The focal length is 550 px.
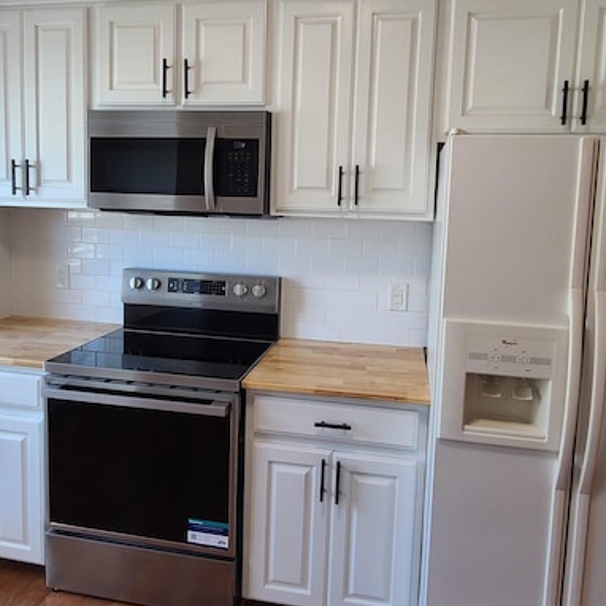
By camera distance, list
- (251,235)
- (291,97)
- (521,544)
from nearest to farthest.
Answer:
(521,544) → (291,97) → (251,235)

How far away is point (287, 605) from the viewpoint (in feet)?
7.08

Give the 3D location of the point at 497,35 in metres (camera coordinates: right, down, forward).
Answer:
(0.70, -0.97, 1.92)

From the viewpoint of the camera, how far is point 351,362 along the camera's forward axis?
2.25 metres

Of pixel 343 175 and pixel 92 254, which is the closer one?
pixel 343 175

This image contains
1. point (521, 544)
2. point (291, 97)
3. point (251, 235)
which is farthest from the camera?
point (251, 235)

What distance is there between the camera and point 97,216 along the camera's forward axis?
8.66 ft

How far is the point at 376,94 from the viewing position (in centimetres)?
204

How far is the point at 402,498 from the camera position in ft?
6.45

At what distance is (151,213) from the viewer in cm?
237

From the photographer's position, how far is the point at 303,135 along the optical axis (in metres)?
2.11

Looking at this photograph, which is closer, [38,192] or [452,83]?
[452,83]

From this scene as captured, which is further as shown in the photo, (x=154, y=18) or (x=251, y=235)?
(x=251, y=235)

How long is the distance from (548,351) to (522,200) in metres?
0.43

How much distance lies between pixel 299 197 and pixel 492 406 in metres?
1.04

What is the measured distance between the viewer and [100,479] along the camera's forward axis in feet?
6.96

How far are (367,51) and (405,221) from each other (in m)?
0.68

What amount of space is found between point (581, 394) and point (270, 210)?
125cm

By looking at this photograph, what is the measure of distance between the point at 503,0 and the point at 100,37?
1574 mm

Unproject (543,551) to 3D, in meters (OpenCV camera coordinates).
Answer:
(0.71, 0.73, 1.73)

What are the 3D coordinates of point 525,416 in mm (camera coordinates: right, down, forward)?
(690, 344, 1765)

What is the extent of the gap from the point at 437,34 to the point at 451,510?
1628 millimetres

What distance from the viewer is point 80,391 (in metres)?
2.07
